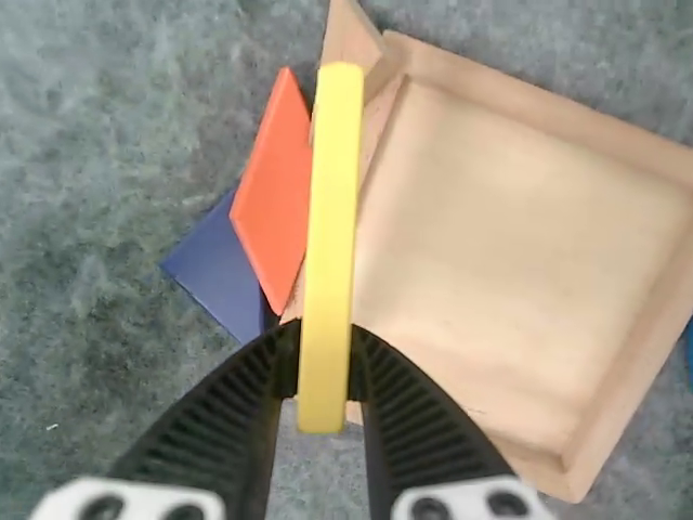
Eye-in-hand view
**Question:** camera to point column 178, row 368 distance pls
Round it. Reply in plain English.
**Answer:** Looking through the camera, point column 178, row 368 is about 18 centimeters away.

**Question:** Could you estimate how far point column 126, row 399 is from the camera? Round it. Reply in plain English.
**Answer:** Measured from the camera, point column 126, row 399 is 19 centimeters away.

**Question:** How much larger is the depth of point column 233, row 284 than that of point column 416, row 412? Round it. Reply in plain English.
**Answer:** From the viewpoint, point column 233, row 284 is farther than point column 416, row 412 by approximately 7 centimeters.

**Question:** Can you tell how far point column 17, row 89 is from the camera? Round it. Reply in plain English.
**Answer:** Point column 17, row 89 appears at a camera distance of 17 centimeters.

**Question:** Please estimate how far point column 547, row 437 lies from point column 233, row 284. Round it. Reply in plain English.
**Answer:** The distance separating point column 547, row 437 and point column 233, row 284 is roughly 12 centimeters.

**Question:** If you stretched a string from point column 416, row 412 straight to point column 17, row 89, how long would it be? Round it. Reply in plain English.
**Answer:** Straight-line distance, point column 416, row 412 to point column 17, row 89: 17 centimeters.

